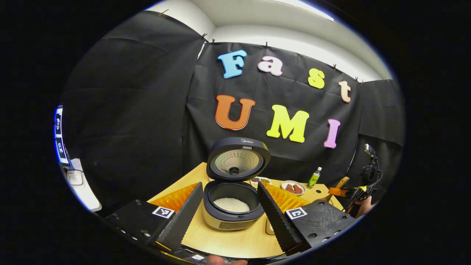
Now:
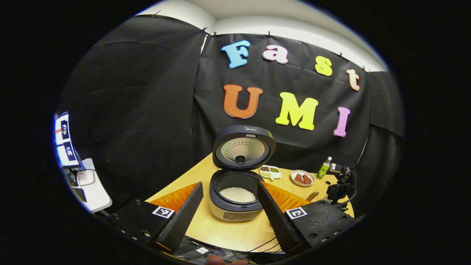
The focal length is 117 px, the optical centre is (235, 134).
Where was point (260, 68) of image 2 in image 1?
[254, 79]
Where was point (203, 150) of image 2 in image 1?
[192, 161]
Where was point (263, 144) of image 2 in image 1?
[258, 156]
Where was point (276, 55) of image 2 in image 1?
[271, 67]
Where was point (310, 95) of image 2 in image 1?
[301, 107]
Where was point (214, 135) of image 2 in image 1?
[205, 146]
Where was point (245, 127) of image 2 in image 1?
[242, 139]
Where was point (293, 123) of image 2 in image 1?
[284, 136]
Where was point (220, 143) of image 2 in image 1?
[215, 154]
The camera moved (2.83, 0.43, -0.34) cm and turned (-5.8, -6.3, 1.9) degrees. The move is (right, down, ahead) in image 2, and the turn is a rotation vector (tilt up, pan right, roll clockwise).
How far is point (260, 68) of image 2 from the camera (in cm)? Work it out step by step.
Match in image 1: (254, 79)
Lens distortion: too large to triangulate
Estimated depth ≈ 77.6 cm
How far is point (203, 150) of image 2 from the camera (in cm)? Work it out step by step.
Match in image 1: (192, 161)
Lens distortion: too large to triangulate
Estimated depth ≈ 103.2 cm
